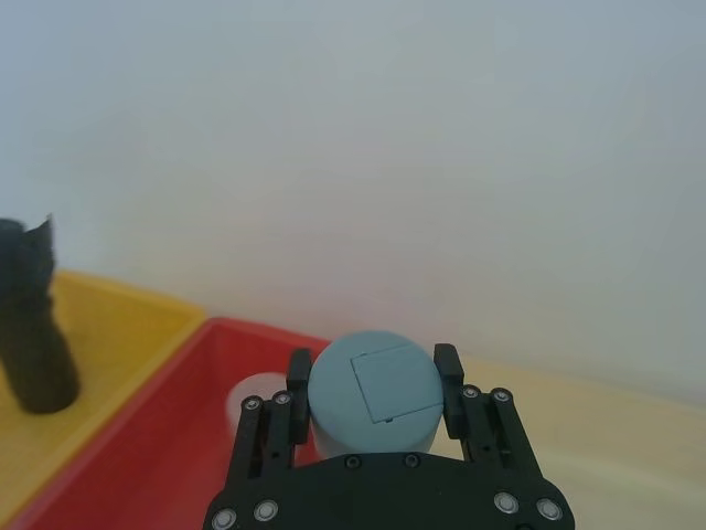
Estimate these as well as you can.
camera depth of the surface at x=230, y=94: 32 centimeters
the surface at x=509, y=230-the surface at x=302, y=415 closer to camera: the surface at x=302, y=415
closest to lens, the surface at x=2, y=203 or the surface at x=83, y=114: the surface at x=83, y=114
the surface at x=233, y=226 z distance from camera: 38 centimeters
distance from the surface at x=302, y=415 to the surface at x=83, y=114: 35 centimeters
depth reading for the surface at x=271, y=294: 40 centimeters
